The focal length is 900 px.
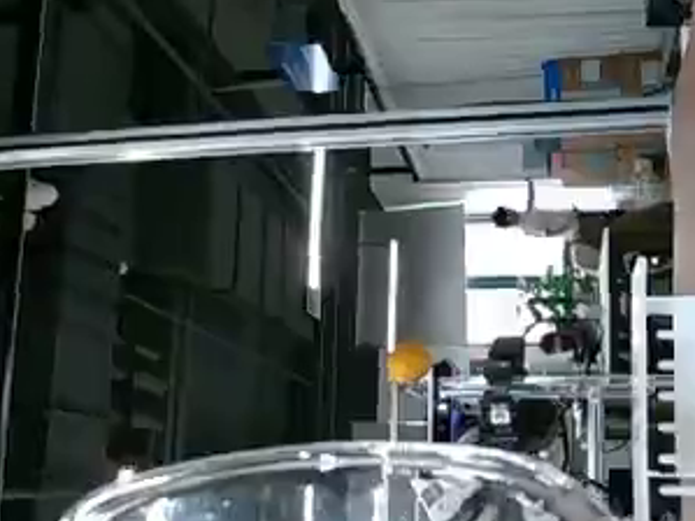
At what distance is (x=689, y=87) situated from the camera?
1.083 metres

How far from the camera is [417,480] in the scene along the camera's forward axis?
0.159 meters

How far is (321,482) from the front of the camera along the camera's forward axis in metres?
0.163

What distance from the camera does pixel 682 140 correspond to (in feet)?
3.747

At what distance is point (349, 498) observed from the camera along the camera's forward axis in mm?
162

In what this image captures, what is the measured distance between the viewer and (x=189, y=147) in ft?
4.739

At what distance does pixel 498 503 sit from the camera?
14.5 centimetres

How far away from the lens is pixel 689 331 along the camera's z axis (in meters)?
0.722
